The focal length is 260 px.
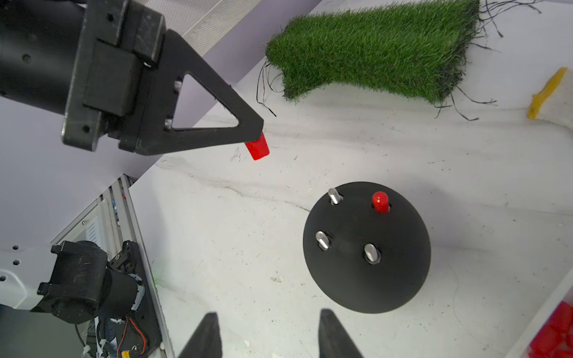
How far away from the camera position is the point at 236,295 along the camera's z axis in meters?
0.363

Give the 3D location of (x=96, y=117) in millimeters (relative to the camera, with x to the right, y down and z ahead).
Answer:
(-84, -25, 108)

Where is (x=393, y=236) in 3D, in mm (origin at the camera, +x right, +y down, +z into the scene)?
(86, 44, 221)

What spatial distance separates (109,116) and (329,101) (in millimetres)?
401

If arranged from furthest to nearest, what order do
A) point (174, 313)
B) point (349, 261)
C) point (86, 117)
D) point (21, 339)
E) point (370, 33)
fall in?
point (21, 339) → point (370, 33) → point (174, 313) → point (349, 261) → point (86, 117)

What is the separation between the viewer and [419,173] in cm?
35.1

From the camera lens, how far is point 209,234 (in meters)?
0.432

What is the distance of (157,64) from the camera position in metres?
0.134

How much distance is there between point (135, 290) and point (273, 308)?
238 millimetres

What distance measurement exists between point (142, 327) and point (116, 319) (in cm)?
5.1

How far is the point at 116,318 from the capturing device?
395mm

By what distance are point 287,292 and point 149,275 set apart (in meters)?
0.260

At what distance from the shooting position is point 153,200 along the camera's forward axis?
1.738 ft

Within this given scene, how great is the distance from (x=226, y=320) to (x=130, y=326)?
0.170 meters

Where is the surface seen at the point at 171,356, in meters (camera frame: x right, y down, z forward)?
(-0.163, 0.232, 0.356)

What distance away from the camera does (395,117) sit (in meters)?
0.405

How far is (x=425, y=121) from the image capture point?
1.259 ft

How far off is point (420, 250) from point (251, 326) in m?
0.226

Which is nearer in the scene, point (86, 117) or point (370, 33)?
point (86, 117)

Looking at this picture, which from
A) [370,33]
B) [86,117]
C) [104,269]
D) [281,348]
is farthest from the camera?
[370,33]

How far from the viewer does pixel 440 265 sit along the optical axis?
0.973ft

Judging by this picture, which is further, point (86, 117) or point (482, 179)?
point (482, 179)

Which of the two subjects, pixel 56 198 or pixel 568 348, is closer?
pixel 568 348
